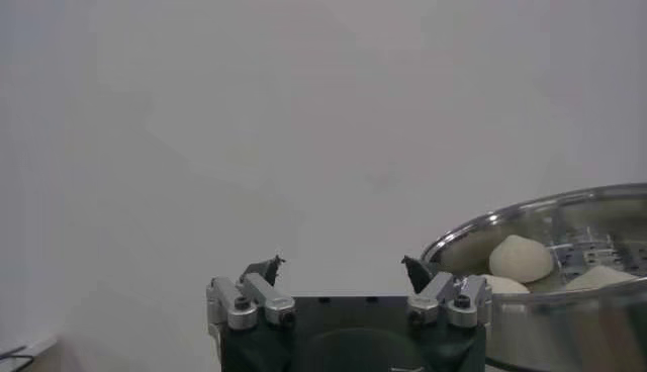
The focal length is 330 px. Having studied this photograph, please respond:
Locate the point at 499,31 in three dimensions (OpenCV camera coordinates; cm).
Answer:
(34.4, -30.6, 64.9)

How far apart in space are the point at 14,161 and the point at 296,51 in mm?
559

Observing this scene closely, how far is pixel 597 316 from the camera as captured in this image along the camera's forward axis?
0.754 ft

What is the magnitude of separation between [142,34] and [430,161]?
0.593 metres

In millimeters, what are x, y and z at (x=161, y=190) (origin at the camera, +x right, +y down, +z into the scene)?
(-312, 6, 630)

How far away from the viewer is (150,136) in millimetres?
622

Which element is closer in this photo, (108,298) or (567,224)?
(567,224)

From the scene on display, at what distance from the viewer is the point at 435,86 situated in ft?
2.125

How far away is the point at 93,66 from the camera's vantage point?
605mm

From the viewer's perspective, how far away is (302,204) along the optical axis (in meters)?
0.649

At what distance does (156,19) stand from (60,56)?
185 millimetres

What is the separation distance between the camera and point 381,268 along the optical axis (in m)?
0.669

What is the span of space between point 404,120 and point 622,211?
1.177 feet

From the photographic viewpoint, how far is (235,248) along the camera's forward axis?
0.647 metres

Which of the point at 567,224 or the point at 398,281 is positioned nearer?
the point at 567,224

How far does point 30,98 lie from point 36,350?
45.4 centimetres

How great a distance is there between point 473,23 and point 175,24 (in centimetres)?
56.9

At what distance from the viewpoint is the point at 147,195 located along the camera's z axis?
0.629 metres

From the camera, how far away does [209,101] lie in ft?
2.047

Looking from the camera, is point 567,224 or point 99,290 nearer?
point 567,224

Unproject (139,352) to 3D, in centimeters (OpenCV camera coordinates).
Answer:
(-36.8, 32.5, 65.0)
